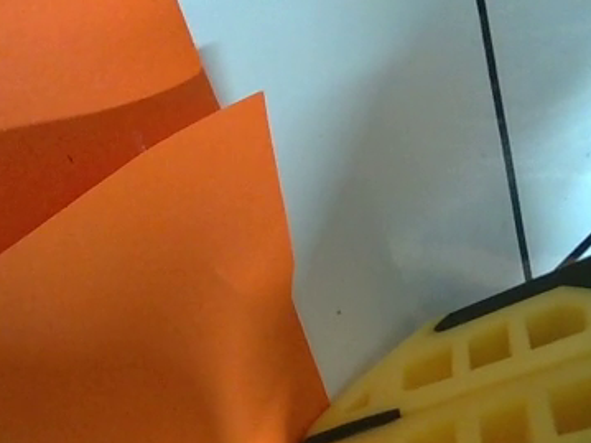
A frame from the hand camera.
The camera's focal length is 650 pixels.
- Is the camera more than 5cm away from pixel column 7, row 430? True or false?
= true
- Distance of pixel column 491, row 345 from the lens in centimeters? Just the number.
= 12.0
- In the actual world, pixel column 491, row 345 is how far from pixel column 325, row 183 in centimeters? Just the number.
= 4.3
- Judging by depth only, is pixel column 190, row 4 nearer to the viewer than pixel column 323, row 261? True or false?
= true
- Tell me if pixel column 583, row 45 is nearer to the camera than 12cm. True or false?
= false
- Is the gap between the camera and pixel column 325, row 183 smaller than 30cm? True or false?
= true
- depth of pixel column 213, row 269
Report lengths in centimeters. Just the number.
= 10.4
